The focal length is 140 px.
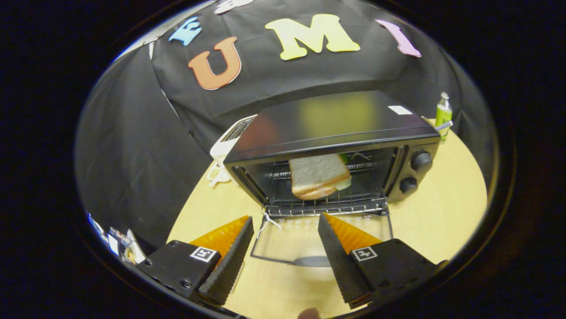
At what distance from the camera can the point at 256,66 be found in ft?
1.49

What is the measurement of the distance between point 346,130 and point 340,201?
14.9cm

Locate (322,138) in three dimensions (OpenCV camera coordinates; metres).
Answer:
(0.040, -0.030, 0.159)

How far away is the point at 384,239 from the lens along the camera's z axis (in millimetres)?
168

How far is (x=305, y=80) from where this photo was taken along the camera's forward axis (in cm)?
47.7

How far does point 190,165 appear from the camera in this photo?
2.435 feet

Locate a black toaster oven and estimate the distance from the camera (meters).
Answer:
(336, 119), 0.184 meters

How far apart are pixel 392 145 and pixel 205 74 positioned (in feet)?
2.56

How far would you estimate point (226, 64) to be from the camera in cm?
44.7

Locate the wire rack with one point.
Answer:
(327, 204)

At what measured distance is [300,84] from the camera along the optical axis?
1.612 ft

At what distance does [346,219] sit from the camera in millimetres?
232

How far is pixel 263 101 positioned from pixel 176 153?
608 mm

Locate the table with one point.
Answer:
[442, 208]

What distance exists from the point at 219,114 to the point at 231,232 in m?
0.68

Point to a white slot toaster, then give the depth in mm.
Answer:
(230, 139), 328 mm

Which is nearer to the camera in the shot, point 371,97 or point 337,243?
point 337,243

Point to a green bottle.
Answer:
[443,115]

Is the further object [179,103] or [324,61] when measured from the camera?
[179,103]

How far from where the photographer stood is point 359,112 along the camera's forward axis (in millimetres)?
182

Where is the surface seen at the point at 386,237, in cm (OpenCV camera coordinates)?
(17.8, 15.6, 16.8)

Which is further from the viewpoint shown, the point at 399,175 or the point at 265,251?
the point at 265,251
